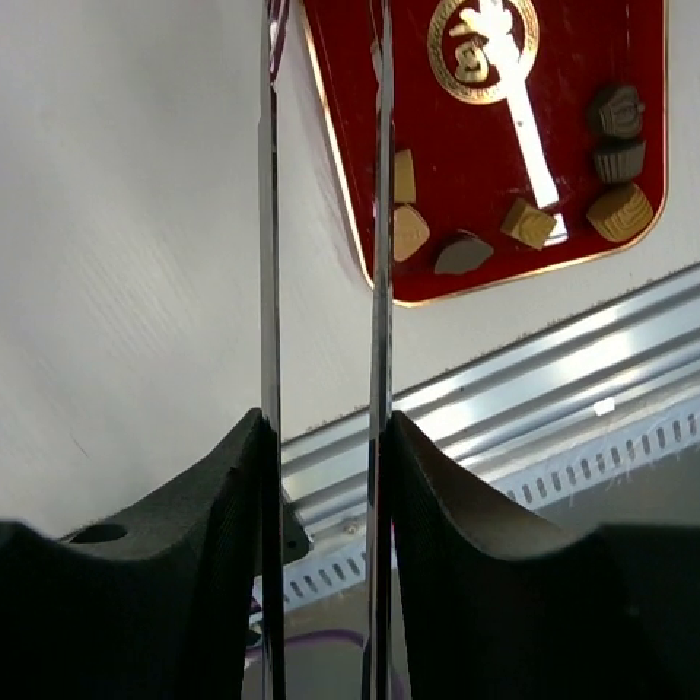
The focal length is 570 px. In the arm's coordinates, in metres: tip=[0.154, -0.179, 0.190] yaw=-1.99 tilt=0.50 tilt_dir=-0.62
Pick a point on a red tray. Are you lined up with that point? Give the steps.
Red tray: at (581, 44)
Where the gripper would land: (293, 264)
Error right in the picture ≈ 0.145 m
Error up in the picture ≈ 0.109 m
Picture right, in the arm's axes = (cos(yaw), sin(yaw)) = (cos(-1.99), sin(-1.99)) = (-0.407, -0.913)
Picture up, in the arm's axes = (-sin(yaw), cos(yaw)) = (0.913, -0.407)
Move = error right × picture right + error up × picture up = 0.145 × (-0.407, -0.913) + 0.109 × (0.913, -0.407) = (0.041, -0.177) m
New position = tip + move = (0.154, -0.179) + (0.041, -0.177) = (0.195, -0.356) m
Distance to move = √(0.041² + (-0.177)²) = 0.182 m
Lined up (within 0.02 m)? 0.182 ≥ 0.02, so no
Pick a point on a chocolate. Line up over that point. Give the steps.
Chocolate: at (527, 222)
Where the gripper would land: (293, 264)
Error right in the picture ≈ 0.122 m
Error up in the picture ≈ 0.024 m
Picture right, in the arm's axes = (cos(yaw), sin(yaw)) = (cos(-1.99), sin(-1.99)) = (-0.407, -0.913)
Picture up, in the arm's axes = (-sin(yaw), cos(yaw)) = (0.913, -0.407)
Move = error right × picture right + error up × picture up = 0.122 × (-0.407, -0.913) + 0.024 × (0.913, -0.407) = (-0.028, -0.121) m
New position = tip + move = (0.154, -0.179) + (-0.028, -0.121) = (0.126, -0.300) m
Distance to move = √((-0.028)² + (-0.121)²) = 0.124 m
Lined up before moving (within 0.02 m)? 0.124 ≥ 0.02, so no
